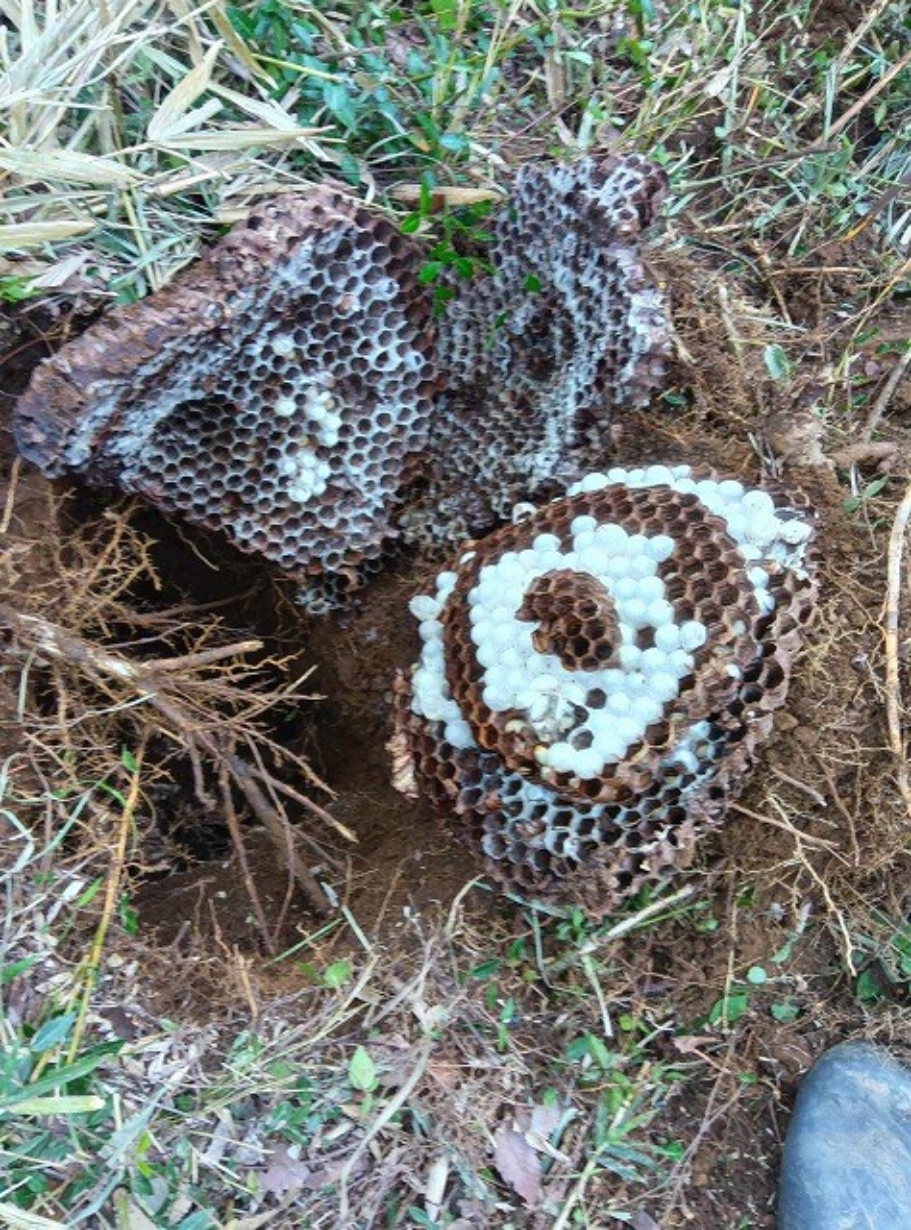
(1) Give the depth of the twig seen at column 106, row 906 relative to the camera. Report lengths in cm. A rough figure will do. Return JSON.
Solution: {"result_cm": 87}
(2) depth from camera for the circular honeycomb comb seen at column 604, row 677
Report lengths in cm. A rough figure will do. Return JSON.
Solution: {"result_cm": 82}
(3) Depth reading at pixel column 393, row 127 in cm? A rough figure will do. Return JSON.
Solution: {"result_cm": 93}
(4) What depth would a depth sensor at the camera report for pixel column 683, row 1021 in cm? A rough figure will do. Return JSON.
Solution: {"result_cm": 90}
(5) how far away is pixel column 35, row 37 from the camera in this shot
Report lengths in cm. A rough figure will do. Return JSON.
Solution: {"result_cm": 88}
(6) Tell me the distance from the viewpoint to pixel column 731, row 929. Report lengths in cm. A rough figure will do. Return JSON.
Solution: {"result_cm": 90}
